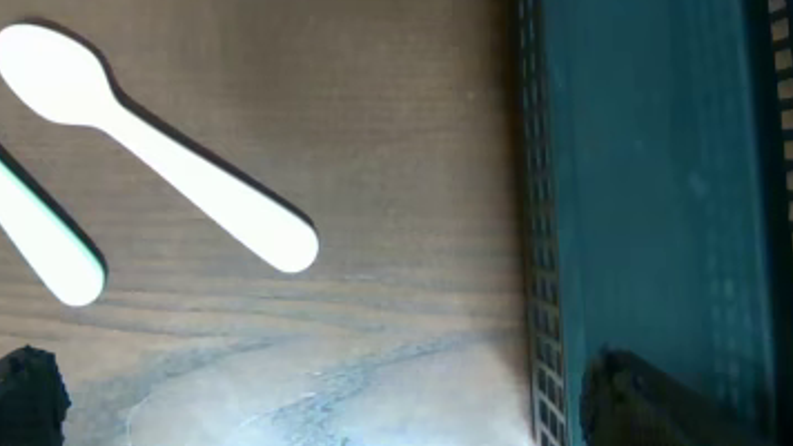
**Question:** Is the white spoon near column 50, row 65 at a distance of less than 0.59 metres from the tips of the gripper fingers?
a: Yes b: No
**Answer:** a: Yes

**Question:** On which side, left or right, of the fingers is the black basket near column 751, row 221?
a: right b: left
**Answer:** a: right

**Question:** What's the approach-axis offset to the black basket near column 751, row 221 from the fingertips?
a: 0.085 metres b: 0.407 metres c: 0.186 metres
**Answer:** c: 0.186 metres

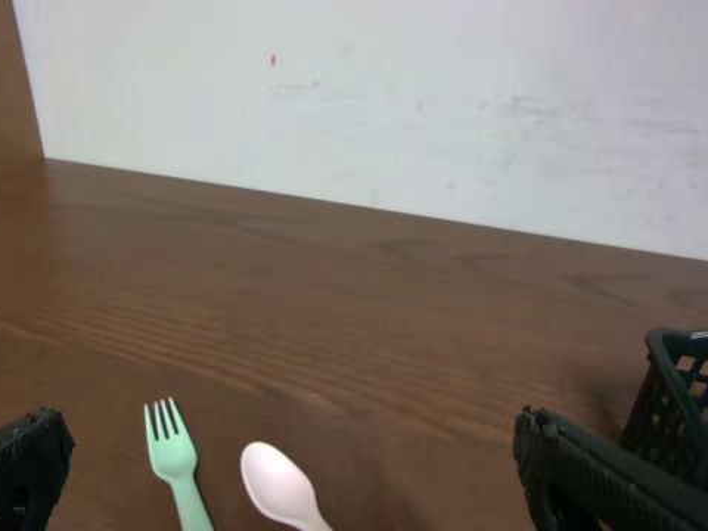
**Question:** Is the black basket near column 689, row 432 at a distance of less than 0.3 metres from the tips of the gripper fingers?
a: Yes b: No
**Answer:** a: Yes

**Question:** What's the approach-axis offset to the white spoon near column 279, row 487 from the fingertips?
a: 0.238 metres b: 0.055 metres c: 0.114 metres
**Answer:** c: 0.114 metres

